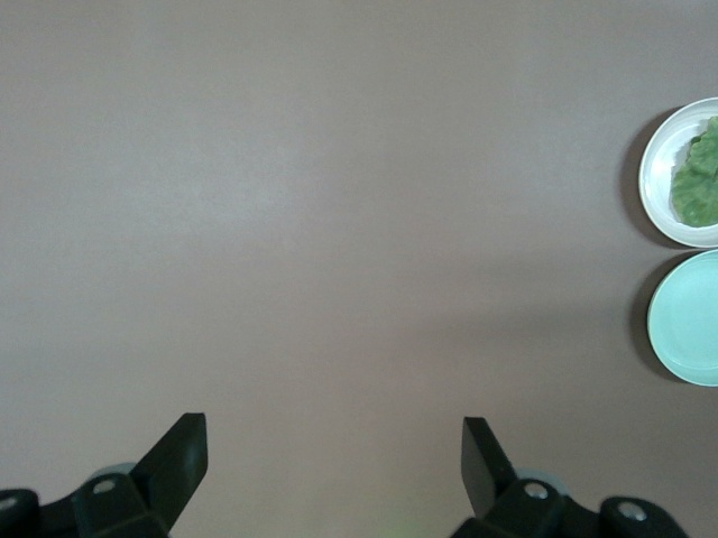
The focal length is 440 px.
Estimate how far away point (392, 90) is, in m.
0.594
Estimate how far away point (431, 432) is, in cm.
65.6
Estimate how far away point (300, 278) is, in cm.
62.8
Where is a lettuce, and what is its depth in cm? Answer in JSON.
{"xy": [697, 179], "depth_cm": 58.8}
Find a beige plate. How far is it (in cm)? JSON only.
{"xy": [656, 179], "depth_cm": 59.7}
